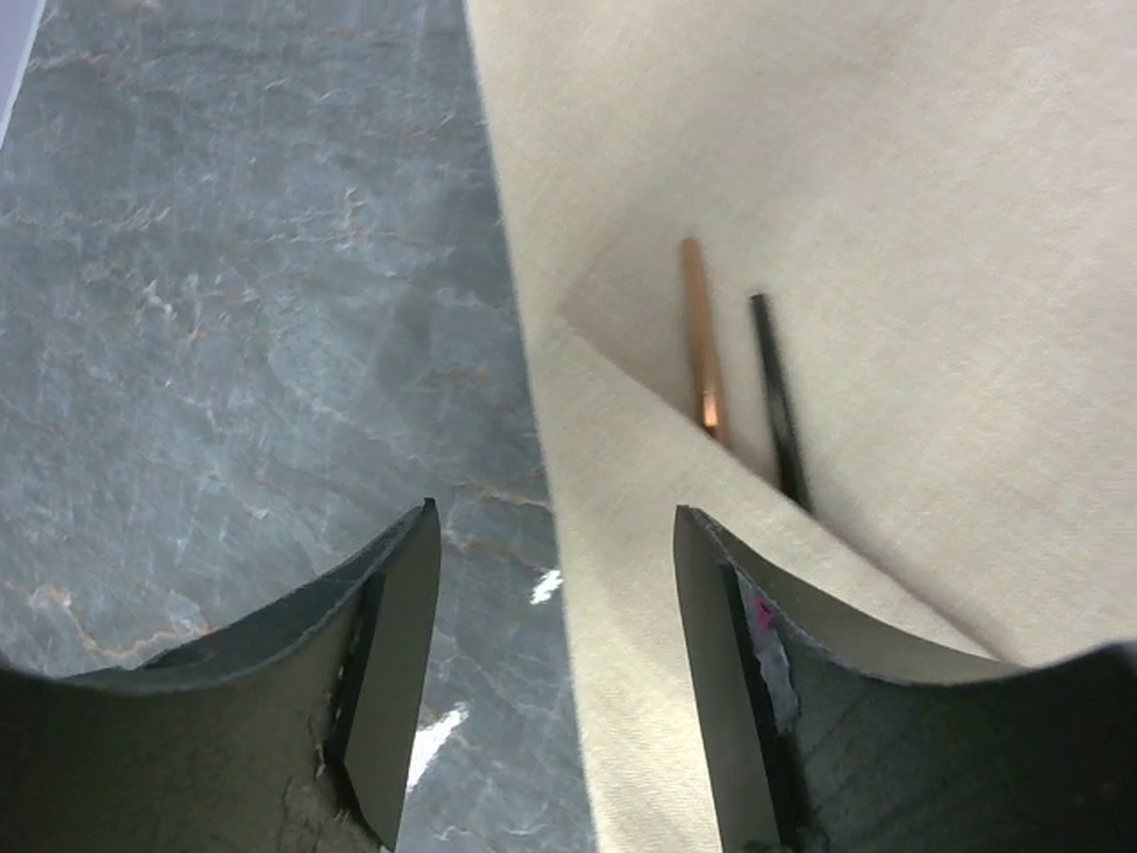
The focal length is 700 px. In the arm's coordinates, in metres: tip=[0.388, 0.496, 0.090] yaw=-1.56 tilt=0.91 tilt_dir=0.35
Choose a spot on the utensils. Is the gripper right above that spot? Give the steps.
Utensils: at (704, 347)
Where the gripper would land: (643, 491)
Offset right in the picture ≈ 0.018 m
Offset up in the picture ≈ 0.042 m
Picture right, in the arm's axes = (cos(yaw), sin(yaw)) = (cos(-1.56), sin(-1.56)) = (0.011, -1.000)
Picture up, in the arm's axes = (-sin(yaw), cos(yaw)) = (1.000, 0.011)
Move = offset right × picture right + offset up × picture up = 0.018 × (0.011, -1.000) + 0.042 × (1.000, 0.011) = (0.042, -0.018) m
Goal = tip + move = (0.388, 0.496) + (0.042, -0.018) = (0.430, 0.478) m
Length of the move = √(0.042² + (-0.018)²) = 0.046 m
Lined up (within 0.02 m)? 0.046 ≥ 0.02, so no
